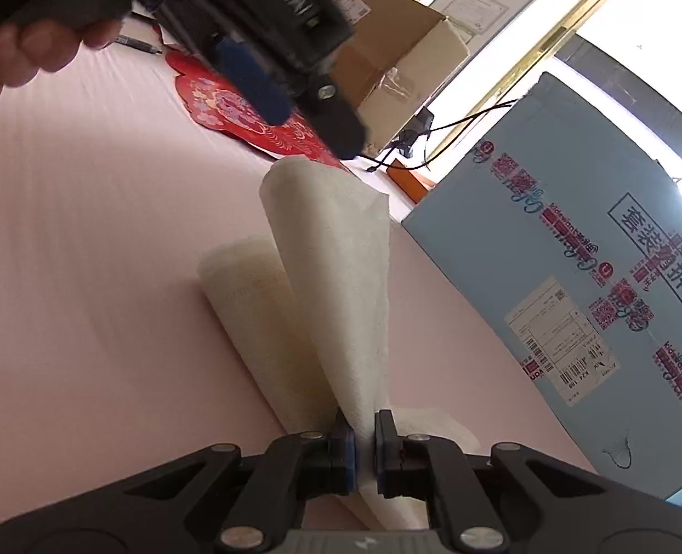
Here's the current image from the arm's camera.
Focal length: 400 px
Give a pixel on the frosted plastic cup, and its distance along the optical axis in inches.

I'd need a view that shows the frosted plastic cup, and this one doesn't.

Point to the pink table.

(x=61, y=260)

